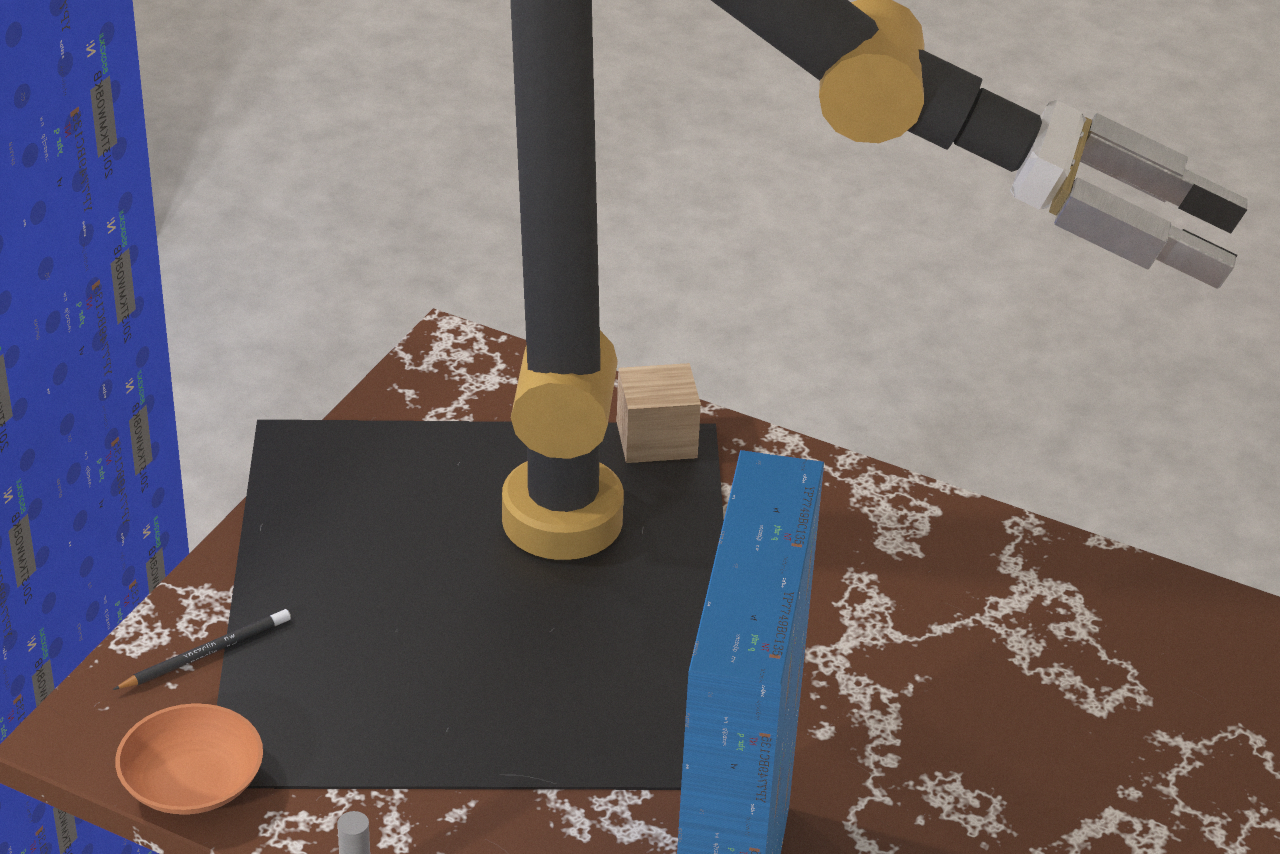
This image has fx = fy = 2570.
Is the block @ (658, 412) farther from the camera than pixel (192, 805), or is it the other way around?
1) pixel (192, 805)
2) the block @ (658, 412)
2) the block @ (658, 412)
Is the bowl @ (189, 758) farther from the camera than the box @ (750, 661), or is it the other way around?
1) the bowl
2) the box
1) the bowl
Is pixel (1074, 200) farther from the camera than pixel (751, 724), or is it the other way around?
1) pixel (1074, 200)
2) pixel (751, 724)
1) pixel (1074, 200)
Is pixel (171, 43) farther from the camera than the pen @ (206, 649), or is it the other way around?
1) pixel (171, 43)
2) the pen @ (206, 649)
1) pixel (171, 43)
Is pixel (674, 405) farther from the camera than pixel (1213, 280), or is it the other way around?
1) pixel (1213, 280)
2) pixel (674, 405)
2) pixel (674, 405)
